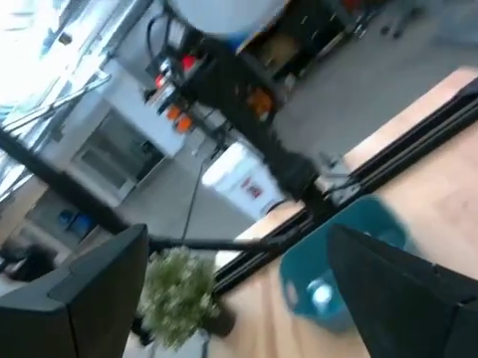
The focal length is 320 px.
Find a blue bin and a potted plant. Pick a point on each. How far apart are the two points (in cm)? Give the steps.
Blue bin: at (302, 257), depth: about 56.5 cm
Potted plant: at (180, 308), depth: about 59.3 cm
Gap in the image plane: about 23.9 cm
Depth gap = 59.3 - 56.5 = 2.8 cm
Straight-line distance = sqrt(gap in the image plane^2 + depth gap^2) = sqrt(23.9^2 + 2.8^2) = 24.1 cm
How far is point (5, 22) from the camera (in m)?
3.292
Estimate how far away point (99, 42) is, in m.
4.307
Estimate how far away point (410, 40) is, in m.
2.802
